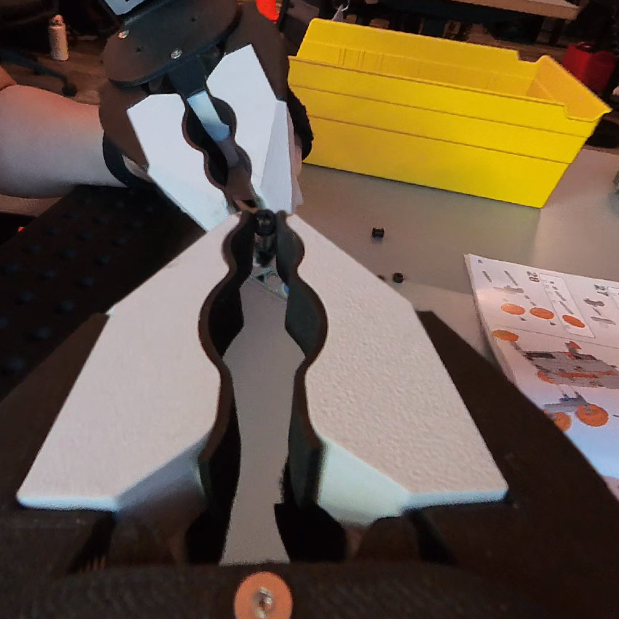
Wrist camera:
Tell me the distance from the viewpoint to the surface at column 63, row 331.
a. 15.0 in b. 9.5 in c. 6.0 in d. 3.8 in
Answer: b
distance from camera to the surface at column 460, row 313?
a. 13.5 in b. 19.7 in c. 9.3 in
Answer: a
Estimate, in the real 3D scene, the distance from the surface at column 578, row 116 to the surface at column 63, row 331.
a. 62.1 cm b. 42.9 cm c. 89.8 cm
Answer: b
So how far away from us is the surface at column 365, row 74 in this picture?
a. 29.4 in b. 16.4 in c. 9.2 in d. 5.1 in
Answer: b
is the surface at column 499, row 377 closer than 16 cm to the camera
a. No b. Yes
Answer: b
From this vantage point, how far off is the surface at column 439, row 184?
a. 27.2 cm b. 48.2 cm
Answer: b
